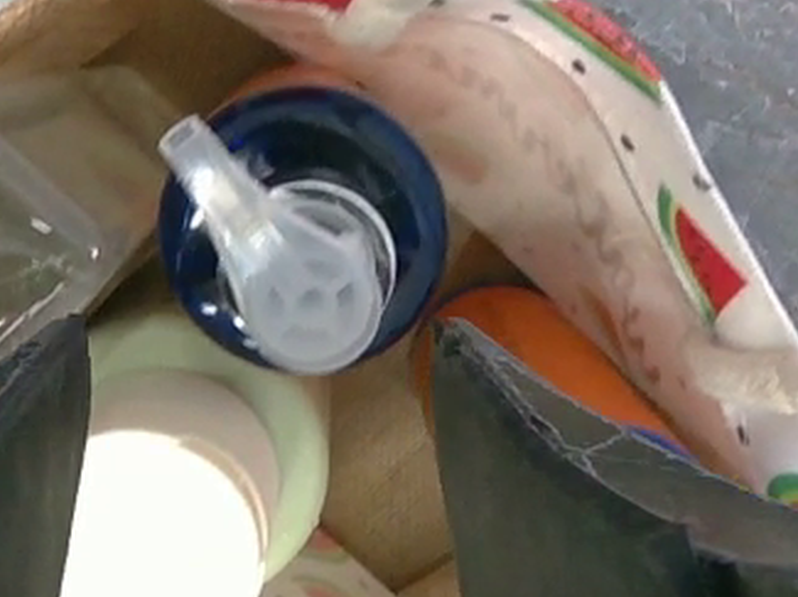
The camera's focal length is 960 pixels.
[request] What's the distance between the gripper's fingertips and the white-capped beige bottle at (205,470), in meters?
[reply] Roughly 0.034 meters.
